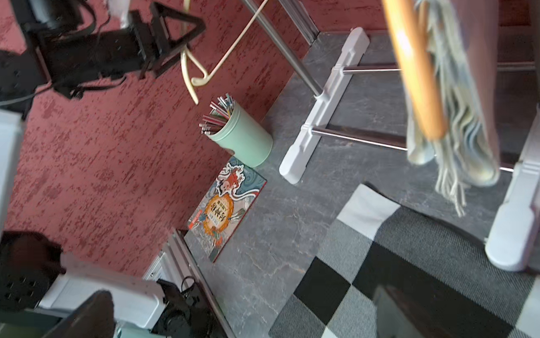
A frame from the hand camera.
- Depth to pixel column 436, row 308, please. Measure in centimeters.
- I'd estimate 40.3 cm.
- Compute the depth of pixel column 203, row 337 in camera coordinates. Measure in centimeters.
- Looks like 58.8 cm.
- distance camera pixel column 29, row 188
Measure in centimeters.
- I'd estimate 59.4 cm.
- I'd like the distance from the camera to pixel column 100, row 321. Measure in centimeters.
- The depth is 8.5 cm.
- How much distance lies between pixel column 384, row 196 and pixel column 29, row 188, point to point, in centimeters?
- It comes to 76.0 cm.
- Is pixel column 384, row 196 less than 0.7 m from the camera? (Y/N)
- Y
